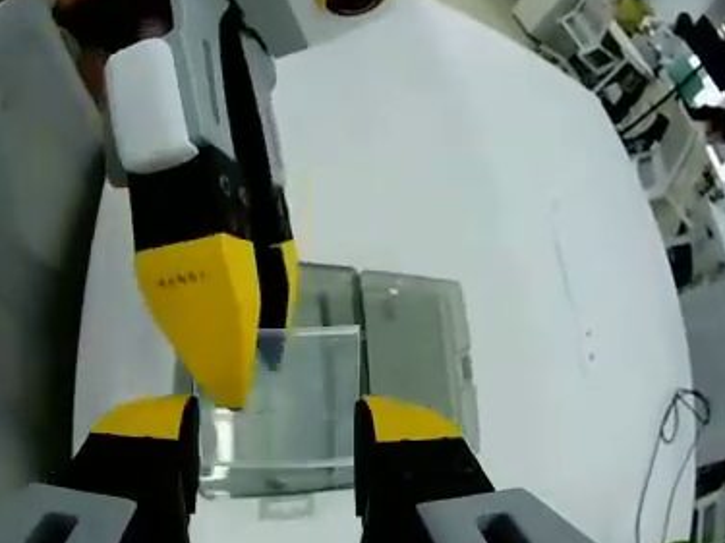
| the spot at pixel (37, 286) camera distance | 8.7 inches |
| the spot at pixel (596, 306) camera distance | 22.3 inches |
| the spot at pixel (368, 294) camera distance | 12.9 inches |
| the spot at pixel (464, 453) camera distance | 3.1 inches |
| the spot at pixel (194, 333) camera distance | 4.1 inches |
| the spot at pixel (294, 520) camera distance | 10.4 inches |
